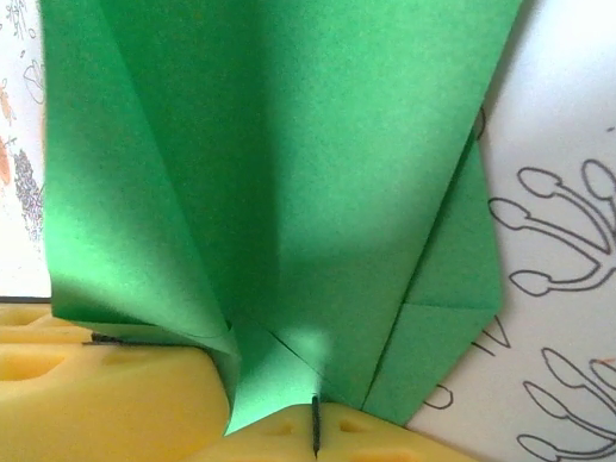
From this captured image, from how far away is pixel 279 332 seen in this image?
0.09 meters

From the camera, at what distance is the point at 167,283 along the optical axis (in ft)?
0.24

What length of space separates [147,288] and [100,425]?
0.02 m

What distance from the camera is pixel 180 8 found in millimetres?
71

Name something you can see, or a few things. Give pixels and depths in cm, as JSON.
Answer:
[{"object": "paper", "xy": [282, 143], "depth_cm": 7.6}]

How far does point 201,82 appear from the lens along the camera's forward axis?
7.6 cm

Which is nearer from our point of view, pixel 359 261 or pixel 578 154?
pixel 578 154

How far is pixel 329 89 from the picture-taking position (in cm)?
6.8

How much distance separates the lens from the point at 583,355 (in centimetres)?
5.5

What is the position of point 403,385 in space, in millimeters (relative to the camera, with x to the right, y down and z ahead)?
(16, 25, 75)

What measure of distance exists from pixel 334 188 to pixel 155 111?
3.2 cm

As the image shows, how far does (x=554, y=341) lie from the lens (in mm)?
57

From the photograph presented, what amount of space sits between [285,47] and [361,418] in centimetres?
6.3

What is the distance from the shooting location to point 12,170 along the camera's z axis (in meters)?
0.25

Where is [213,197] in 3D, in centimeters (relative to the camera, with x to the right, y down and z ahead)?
(-1.7, -0.6, 8.3)

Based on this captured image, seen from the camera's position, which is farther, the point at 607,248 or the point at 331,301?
the point at 331,301
